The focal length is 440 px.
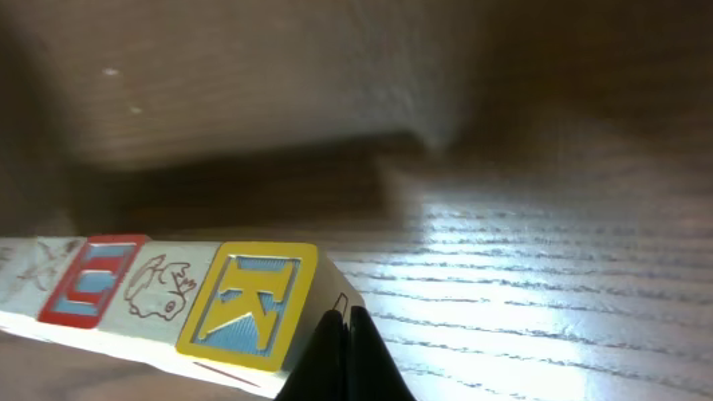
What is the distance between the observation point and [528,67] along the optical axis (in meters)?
0.114

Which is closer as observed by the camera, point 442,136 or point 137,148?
point 442,136

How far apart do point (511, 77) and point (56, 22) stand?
0.175 meters

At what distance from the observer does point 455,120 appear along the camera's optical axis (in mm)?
124

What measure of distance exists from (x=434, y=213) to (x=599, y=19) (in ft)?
0.215

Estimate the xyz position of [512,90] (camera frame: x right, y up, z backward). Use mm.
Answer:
(42, 29, -117)

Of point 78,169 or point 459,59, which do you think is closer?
point 459,59

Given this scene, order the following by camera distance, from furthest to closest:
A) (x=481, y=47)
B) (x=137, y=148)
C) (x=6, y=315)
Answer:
(x=137, y=148)
(x=6, y=315)
(x=481, y=47)

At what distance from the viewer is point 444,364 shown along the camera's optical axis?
14.7cm

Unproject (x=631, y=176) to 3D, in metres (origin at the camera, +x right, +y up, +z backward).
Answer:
(0.070, 0.006, -0.113)

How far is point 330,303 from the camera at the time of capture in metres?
0.099

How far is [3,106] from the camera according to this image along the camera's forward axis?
0.193m

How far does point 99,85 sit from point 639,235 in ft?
0.632

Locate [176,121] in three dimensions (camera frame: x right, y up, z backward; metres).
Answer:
(-0.068, 0.030, -0.159)

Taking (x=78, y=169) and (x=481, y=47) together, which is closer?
(x=481, y=47)

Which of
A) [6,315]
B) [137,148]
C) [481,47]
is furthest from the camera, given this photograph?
[137,148]

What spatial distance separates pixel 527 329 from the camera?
13.4 centimetres

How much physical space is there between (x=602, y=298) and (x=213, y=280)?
105mm

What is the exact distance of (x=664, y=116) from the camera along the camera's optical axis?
0.107 metres

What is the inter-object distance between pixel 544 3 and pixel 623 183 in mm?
50

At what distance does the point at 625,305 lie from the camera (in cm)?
12.2

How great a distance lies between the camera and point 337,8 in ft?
0.416

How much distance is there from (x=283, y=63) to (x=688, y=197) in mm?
117
